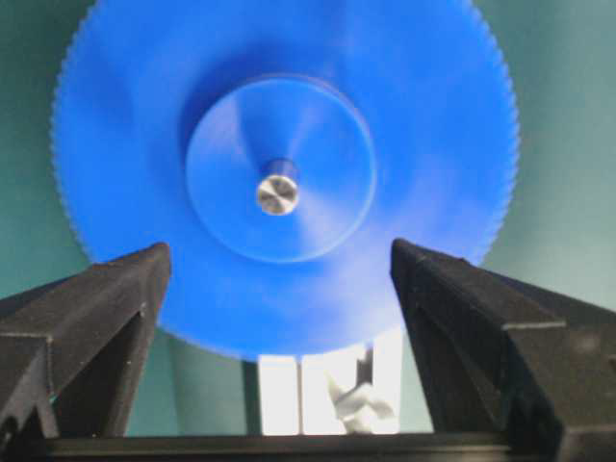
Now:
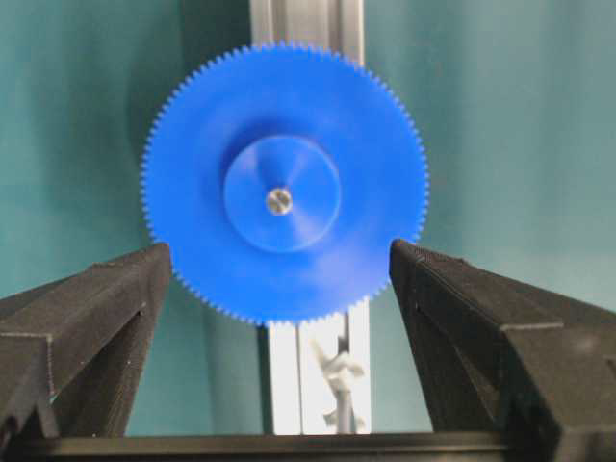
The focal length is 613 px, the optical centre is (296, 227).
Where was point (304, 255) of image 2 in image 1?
[316, 268]
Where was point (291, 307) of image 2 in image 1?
[296, 337]
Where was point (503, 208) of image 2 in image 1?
[602, 175]
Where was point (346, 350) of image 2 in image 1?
[368, 382]
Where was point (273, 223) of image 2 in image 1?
[269, 224]
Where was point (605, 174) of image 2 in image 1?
out of view
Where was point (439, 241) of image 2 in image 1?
[504, 222]
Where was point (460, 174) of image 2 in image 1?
[543, 126]
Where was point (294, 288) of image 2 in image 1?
[298, 311]
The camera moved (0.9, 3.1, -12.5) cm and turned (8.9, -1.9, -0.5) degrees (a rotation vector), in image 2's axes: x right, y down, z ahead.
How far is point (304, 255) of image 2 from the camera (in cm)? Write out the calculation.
Match in image 1: (316, 268)
Lens distortion: small
Without the rotation = (316, 268) rotated by (-8.9, 1.9, 0.5) degrees = (336, 366)
Parallax in y = 366 - 255 = 111 px
Pixels from centre = 366 - 227 = 139 px
Depth = (focal length * move down - pixels from centre * move ahead) / parallax = (613 * 3.1 - 139 * (-12.5)) / 111 = (1900.3 - (-1737.5)) / 111 = 3637.8 / 111 = 32.8 cm
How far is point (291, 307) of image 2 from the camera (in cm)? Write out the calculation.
Match in image 1: (296, 337)
Lens distortion: small
Without the rotation = (296, 337) rotated by (-8.9, 1.9, 0.5) degrees = (315, 439)
Parallax in y = 439 - 307 = 132 px
Pixels from centre = 439 - 227 = 212 px
Depth = (focal length * move down - pixels from centre * move ahead) / parallax = (613 * 3.1 - 212 * (-12.5)) / 132 = (1900.3 - (-2650)) / 132 = 4550.3 / 132 = 34.5 cm
